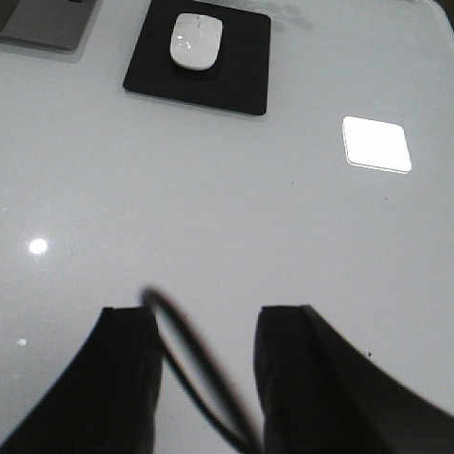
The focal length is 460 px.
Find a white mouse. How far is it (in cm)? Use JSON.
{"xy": [196, 32], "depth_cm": 56.6}
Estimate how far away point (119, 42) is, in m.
0.571
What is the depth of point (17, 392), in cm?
32.4
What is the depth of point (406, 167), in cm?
51.1
